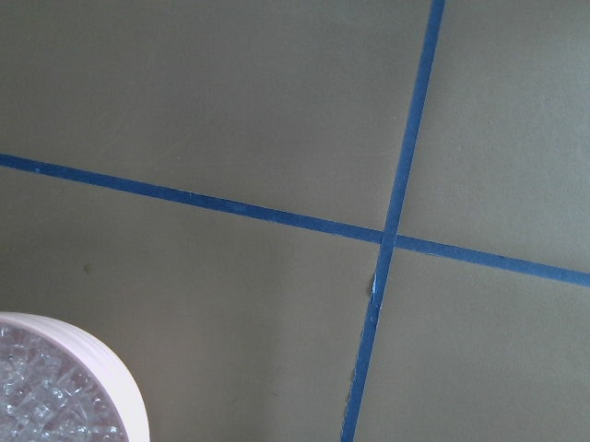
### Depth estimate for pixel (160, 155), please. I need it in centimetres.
I'd say 34.2 cm.

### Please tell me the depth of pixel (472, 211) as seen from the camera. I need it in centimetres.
I'd estimate 33.3 cm.

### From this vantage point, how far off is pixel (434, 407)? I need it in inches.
Estimated at 13.1 in.

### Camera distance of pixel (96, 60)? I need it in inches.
Estimated at 13.6 in.

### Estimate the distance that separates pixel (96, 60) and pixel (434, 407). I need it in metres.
Best guess: 0.387 m.

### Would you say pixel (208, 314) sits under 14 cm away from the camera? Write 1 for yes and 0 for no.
0

